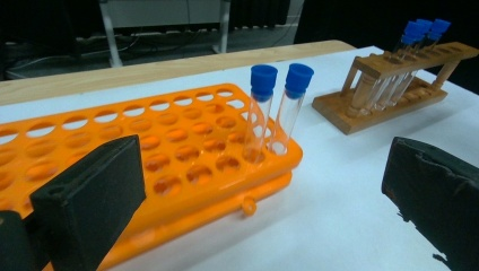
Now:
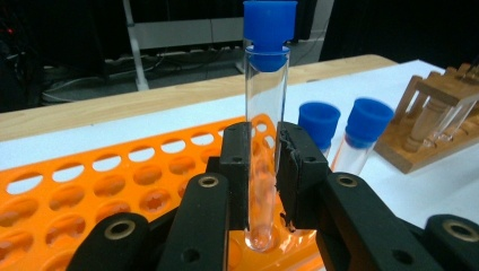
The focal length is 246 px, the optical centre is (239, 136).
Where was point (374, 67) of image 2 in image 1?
[335, 50]
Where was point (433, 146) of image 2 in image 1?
[369, 113]
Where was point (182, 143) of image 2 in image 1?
[166, 104]
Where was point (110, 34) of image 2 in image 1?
[79, 10]
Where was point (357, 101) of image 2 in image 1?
[292, 65]
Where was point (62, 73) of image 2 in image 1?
[27, 51]
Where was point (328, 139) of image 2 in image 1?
[270, 88]
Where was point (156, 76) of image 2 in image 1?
[131, 56]
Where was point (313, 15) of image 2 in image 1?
[290, 0]
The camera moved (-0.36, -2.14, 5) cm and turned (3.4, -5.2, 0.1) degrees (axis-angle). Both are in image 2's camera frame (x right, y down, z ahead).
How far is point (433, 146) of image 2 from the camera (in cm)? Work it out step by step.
Same point in image 1: (369, 113)
Lens distortion: small
Without the rotation = (369, 113) rotated by (-3.4, 5.2, -0.1) degrees = (398, 127)
Disparity in x = 398 - 433 = -35 px
Pixels from centre = 398 - 239 = 159 px
Depth = (focal length * move right - pixels from centre * move ahead) / disparity = (246 * (-0.36) - 159 * 5) / (-35) = (-88.56 - 795) / (-35) = -883.56 / (-35) = 25.2 cm
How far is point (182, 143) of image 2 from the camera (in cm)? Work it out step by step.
Same point in image 1: (166, 104)
Lens distortion: small
Without the rotation = (166, 104) rotated by (-3.4, 5.2, -0.1) degrees = (190, 119)
Disparity in y = 119 - 143 = -24 px
Pixels from centre = 119 - 136 = -17 px
Depth = (focal length * move down - pixels from centre * move ahead) / disparity = (246 * (-2.14) - (-17) * 5) / (-24) = (-526.44 - (-85)) / (-24) = -441.44 / (-24) = 18.4 cm
